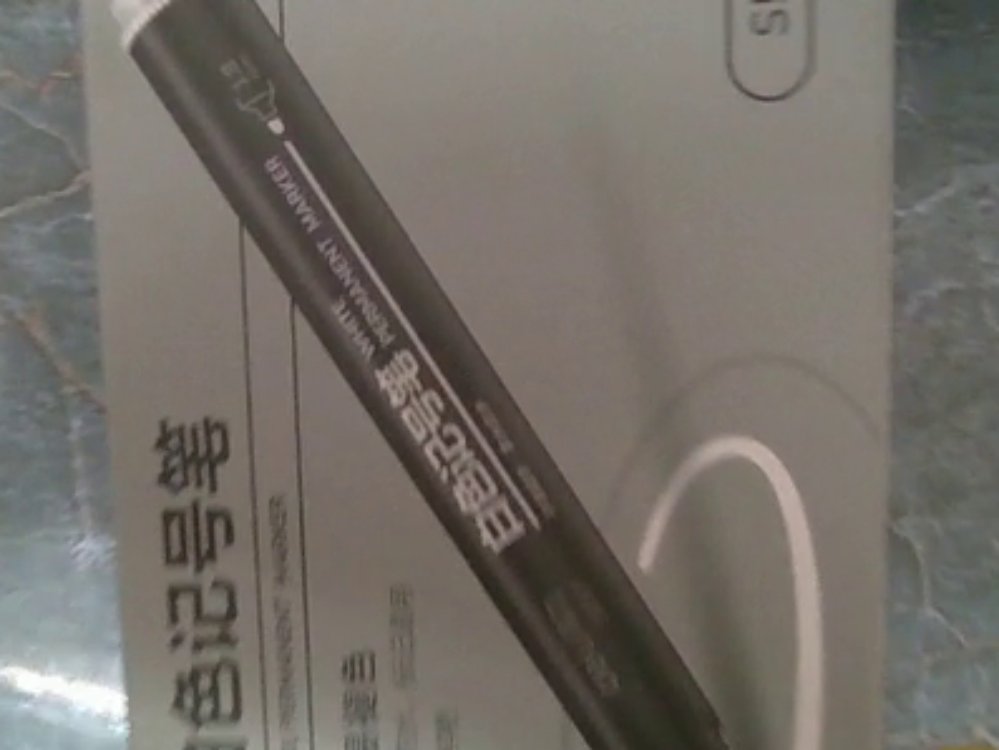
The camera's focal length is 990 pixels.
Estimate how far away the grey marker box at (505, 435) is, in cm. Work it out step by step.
True size ≈ 8.4 cm
Opposite edges: (111, 435), (889, 435)
Apparent size = 889 - 111 = 778 px
Depth = focal length * true size / apparent size = 990 * 8.4 / 778 = 10.7 cm
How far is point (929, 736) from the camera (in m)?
0.14
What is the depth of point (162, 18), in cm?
10.2
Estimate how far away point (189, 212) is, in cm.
10.4
